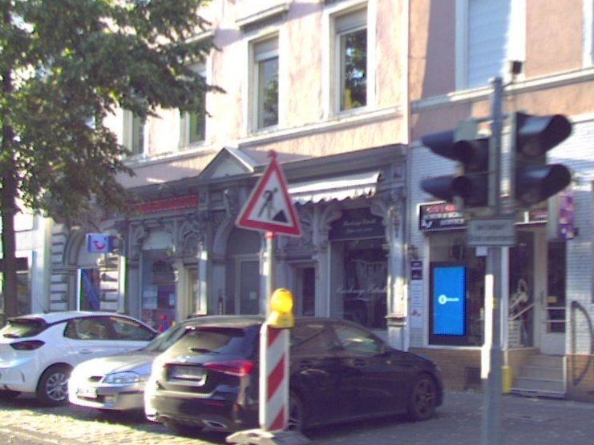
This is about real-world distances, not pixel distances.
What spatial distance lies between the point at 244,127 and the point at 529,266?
23.2 feet

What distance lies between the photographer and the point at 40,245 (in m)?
24.6

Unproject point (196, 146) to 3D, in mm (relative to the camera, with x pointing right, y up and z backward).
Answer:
(-2453, 1822, -20203)

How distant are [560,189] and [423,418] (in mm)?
5049

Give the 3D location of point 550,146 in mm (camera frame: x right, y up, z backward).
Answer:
(1964, 576, -6152)

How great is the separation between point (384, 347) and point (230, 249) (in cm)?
977

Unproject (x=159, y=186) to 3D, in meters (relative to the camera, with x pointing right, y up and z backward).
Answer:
(-3.41, 0.86, -20.27)

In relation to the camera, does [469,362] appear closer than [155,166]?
Yes

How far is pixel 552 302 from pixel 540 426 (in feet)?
15.2

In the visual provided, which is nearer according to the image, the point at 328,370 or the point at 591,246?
the point at 328,370

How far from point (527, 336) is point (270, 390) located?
8.25 meters

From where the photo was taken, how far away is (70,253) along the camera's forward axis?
23.8 metres

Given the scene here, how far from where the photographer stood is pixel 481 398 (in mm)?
13143

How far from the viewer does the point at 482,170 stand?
13.9 meters

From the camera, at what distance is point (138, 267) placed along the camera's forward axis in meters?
21.7

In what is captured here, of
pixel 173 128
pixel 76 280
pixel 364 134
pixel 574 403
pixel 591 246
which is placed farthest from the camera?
pixel 76 280

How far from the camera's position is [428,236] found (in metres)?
14.7

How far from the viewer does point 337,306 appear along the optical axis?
16.9 m

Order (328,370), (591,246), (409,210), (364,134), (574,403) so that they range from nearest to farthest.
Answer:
1. (328,370)
2. (574,403)
3. (409,210)
4. (364,134)
5. (591,246)

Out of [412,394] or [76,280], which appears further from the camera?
[76,280]

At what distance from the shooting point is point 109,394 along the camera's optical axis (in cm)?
1029

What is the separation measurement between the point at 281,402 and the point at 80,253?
17.5 meters

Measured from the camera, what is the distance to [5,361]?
40.6 feet
